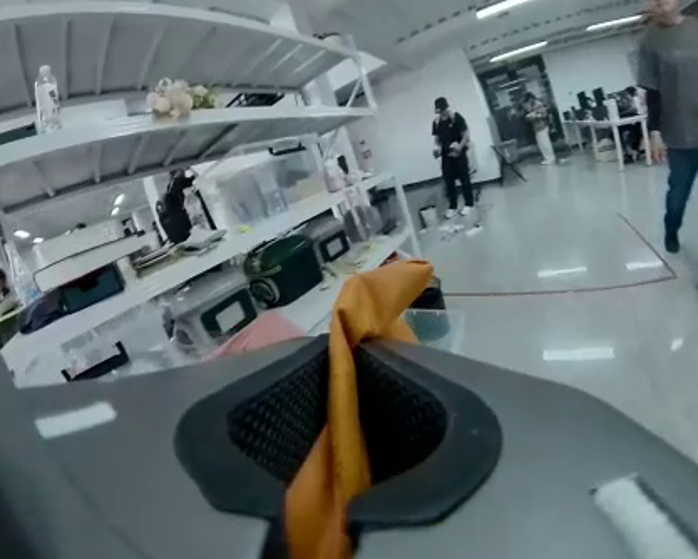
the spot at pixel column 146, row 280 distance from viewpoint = 0.553 m
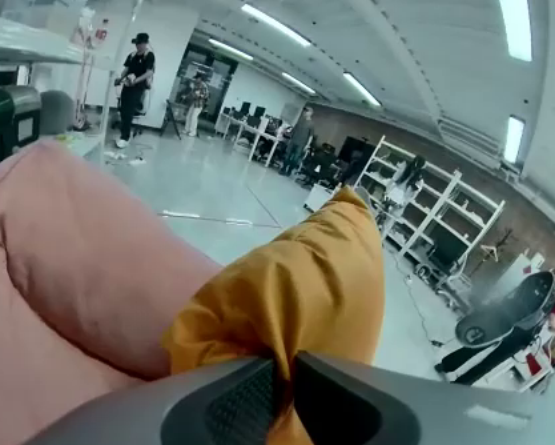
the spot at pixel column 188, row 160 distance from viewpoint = 2.974 m
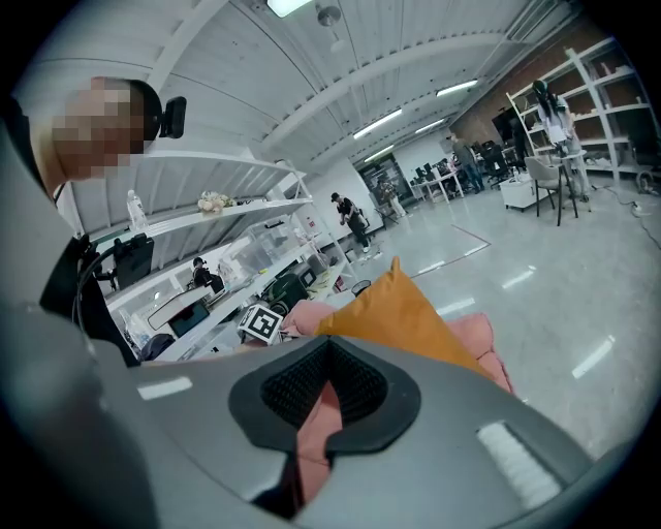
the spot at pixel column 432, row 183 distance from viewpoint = 3.716 m
